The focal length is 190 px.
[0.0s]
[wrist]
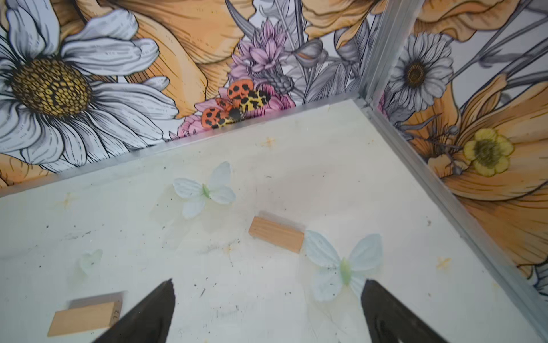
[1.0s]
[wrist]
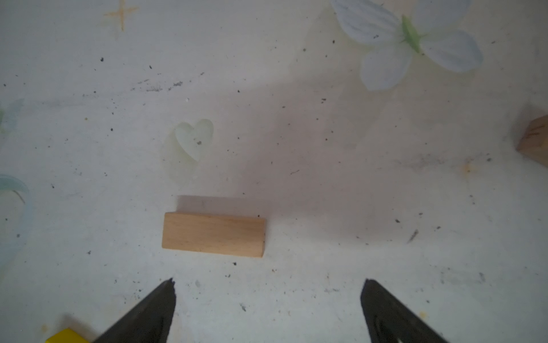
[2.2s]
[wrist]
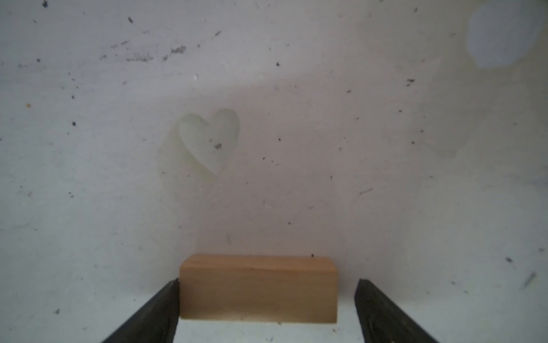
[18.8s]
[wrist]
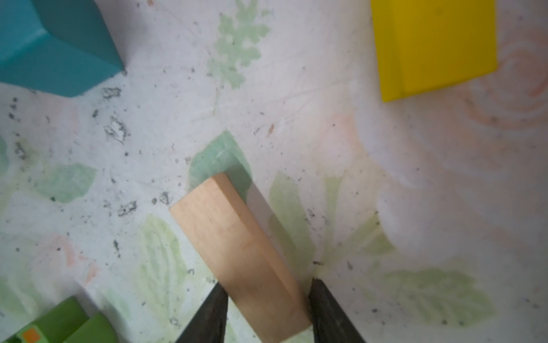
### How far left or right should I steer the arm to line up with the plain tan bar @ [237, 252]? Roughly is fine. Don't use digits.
twelve millimetres left

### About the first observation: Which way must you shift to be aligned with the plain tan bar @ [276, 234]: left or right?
right

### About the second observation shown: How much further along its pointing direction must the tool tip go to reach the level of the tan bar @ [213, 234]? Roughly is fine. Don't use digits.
forty-six millimetres

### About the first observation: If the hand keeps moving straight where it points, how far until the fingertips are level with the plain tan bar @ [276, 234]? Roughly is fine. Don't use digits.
one hundred forty-six millimetres

